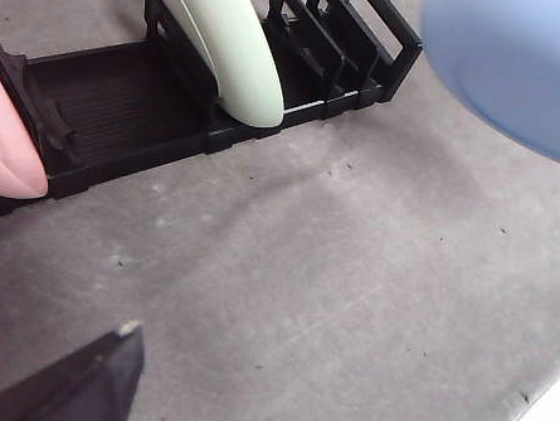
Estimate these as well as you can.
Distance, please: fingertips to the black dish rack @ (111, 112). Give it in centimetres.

40.0 centimeters

